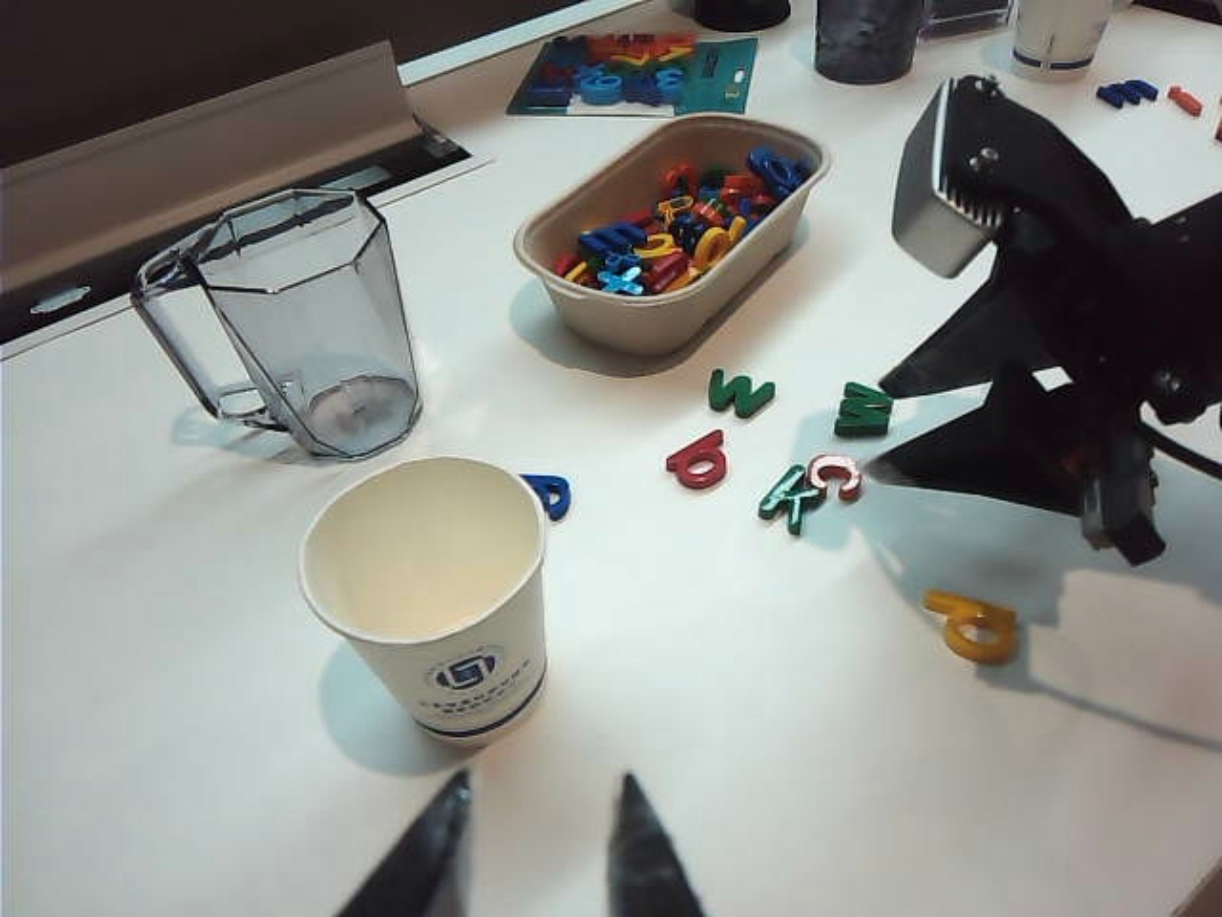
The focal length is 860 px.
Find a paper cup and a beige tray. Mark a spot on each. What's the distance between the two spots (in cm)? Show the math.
Paper cup: pixel (422, 562), depth ≈ 30.7 cm
Beige tray: pixel (659, 323), depth ≈ 41.8 cm
Offset in the image plane ≈ 13.5 cm
Depth offset = 41.8 - 30.7 = 11.1 cm
Total distance = sqrt(offset in the image plane^2 + depth offset^2) = sqrt(13.5^2 + 11.1^2) = 17.5 cm
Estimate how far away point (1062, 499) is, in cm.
29.3
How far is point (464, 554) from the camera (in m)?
0.309
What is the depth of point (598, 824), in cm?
28.7
